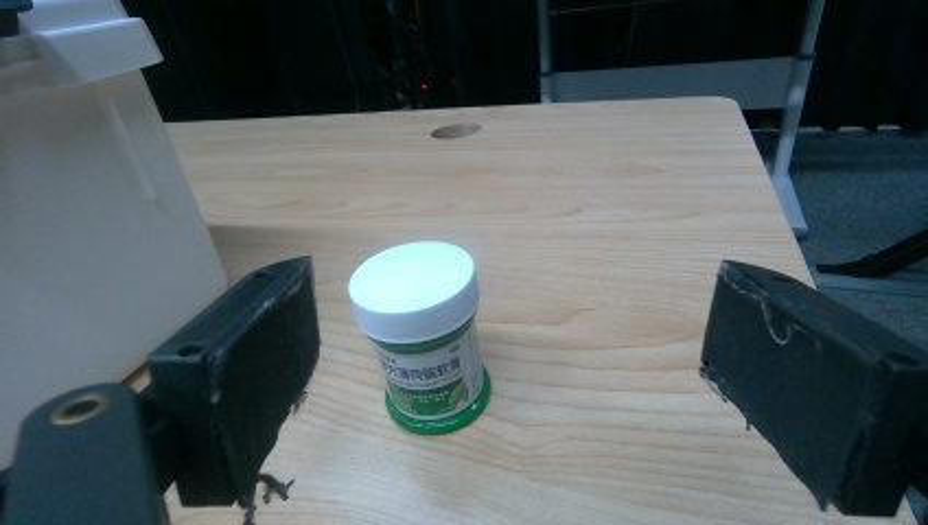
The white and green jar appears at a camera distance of 139 mm.
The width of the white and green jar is 31 mm.
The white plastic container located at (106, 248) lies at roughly 187 mm from the camera.
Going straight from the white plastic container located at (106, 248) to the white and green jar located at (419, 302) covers 138 mm.
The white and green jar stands 54 mm high.
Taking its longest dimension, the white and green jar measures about 65 mm.
